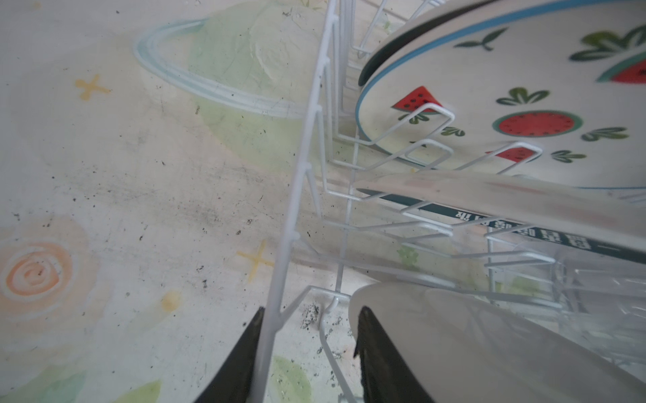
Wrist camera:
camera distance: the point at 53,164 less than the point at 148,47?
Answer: yes
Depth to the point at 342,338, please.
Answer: around 18.3cm
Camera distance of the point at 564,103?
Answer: around 10.6cm
